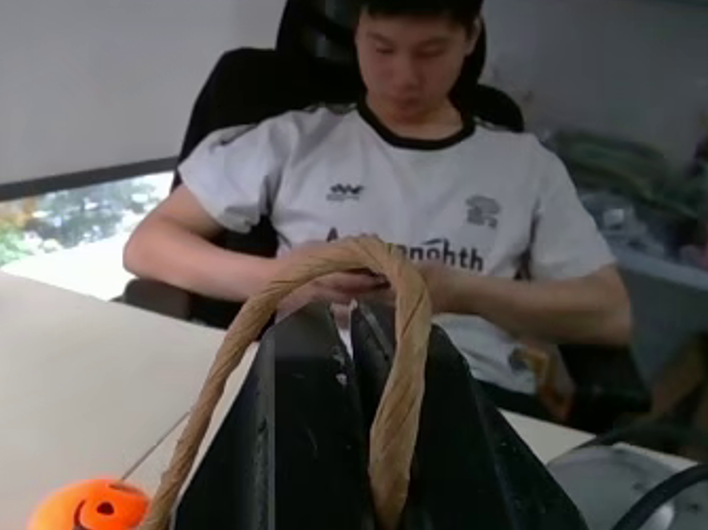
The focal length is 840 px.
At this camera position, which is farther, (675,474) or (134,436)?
(134,436)

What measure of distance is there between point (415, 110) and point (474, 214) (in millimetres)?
158

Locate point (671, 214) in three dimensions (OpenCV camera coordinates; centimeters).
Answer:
(54.8, -8.8, 152.1)

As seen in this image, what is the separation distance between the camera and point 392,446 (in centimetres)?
6.6

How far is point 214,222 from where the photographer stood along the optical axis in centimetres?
115.7

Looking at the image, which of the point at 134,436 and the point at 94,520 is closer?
the point at 94,520

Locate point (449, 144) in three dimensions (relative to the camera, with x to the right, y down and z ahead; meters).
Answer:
(0.123, -0.160, 1.132)

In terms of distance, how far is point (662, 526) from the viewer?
28.6cm

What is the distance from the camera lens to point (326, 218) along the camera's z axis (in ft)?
3.557

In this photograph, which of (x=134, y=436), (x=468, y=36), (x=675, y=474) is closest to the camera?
(x=675, y=474)

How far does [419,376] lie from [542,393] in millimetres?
1067

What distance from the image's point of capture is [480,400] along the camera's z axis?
0.074m

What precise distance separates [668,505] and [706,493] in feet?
0.043

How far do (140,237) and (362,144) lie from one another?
12.89 inches

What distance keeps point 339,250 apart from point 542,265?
3.413ft

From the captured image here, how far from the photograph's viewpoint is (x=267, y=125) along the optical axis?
114.4cm

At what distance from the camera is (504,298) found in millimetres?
1046

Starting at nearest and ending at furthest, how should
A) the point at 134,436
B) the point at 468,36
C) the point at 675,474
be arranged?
the point at 675,474 < the point at 134,436 < the point at 468,36

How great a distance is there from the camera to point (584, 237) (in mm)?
1116

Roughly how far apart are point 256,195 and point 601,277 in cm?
45.5

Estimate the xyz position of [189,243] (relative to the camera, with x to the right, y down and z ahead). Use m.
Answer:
(-0.221, -0.029, 1.105)

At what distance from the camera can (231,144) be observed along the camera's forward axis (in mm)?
1145
